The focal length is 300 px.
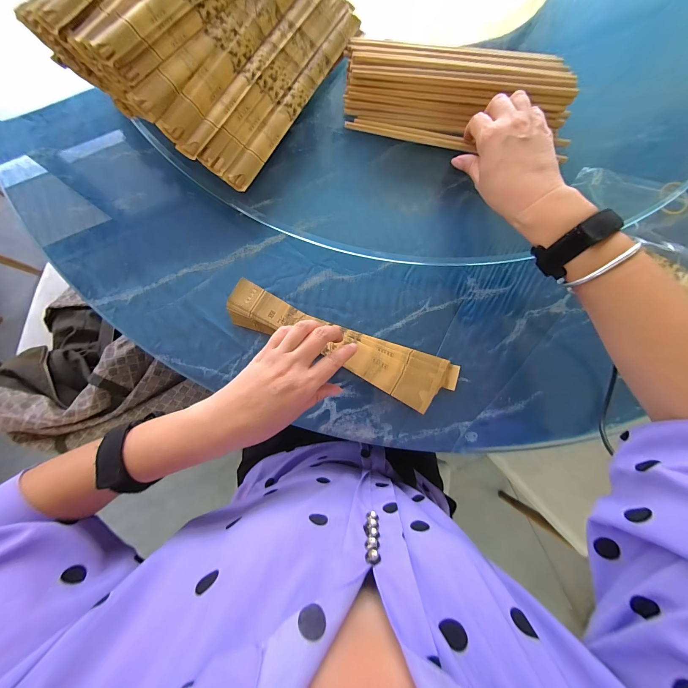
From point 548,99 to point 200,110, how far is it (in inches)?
15.84

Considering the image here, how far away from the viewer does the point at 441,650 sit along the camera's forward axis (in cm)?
17.2

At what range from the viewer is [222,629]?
18.2cm

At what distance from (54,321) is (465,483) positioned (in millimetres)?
1253

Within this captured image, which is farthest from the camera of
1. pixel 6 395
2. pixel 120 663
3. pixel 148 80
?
pixel 6 395

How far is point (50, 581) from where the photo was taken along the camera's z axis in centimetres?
22.9

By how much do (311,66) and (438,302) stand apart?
32.2 centimetres

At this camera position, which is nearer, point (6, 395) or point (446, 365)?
point (446, 365)

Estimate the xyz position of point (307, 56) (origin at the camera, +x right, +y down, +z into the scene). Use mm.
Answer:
(-44, -343, 357)

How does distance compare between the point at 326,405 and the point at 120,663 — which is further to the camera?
the point at 326,405

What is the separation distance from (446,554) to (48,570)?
1.012 ft

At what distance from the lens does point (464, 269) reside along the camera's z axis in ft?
1.26

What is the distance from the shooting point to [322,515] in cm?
26.5

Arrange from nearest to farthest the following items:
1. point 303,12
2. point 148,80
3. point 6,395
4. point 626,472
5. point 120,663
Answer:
point 120,663 → point 626,472 → point 148,80 → point 303,12 → point 6,395

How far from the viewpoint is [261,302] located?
1.171 ft

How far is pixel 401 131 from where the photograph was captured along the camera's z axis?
368mm

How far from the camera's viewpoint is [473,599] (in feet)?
0.66

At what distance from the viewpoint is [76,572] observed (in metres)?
0.25

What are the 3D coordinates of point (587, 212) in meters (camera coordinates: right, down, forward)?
(0.208, -0.112, 0.256)

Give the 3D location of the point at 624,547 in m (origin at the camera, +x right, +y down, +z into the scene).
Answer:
(0.218, 0.158, 0.233)

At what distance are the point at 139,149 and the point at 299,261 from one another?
266 millimetres

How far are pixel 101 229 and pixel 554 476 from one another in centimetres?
89.7

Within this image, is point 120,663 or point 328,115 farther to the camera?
point 328,115
